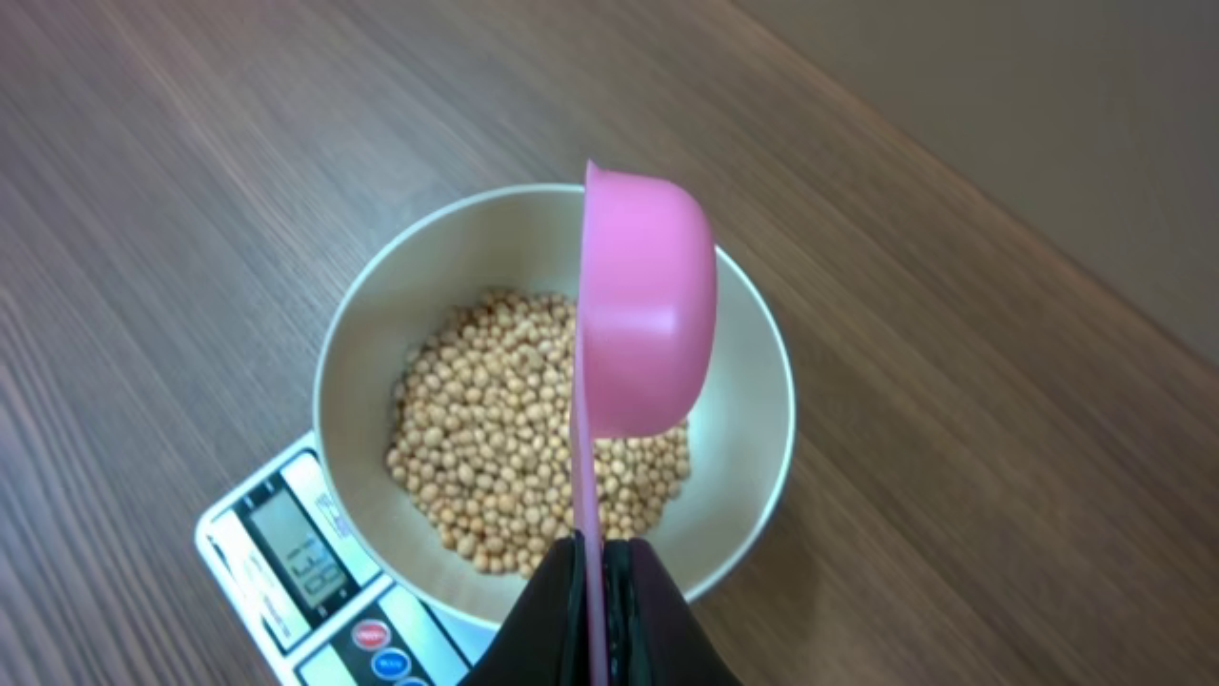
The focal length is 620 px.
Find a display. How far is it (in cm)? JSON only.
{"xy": [298, 545], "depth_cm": 26.3}
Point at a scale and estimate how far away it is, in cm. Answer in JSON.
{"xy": [345, 631], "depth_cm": 25.0}
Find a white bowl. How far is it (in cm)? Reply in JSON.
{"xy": [501, 239], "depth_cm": 26.2}
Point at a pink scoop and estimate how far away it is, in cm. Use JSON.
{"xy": [644, 307], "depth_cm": 11.7}
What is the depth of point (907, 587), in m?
0.296
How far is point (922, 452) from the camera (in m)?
0.328
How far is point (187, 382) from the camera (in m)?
0.306
